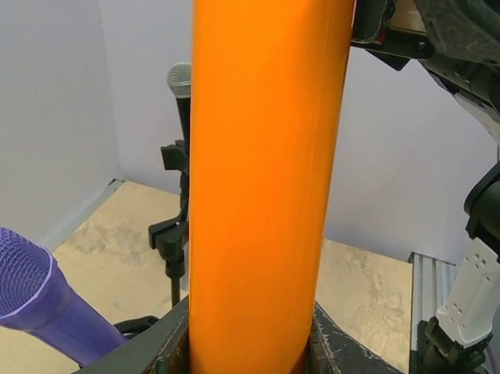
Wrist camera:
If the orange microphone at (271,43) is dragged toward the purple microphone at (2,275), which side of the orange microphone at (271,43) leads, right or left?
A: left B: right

A

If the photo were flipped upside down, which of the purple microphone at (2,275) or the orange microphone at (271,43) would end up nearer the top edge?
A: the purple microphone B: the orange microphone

A

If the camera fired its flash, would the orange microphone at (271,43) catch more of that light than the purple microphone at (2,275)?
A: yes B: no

A

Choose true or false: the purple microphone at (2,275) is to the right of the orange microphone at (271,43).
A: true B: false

B

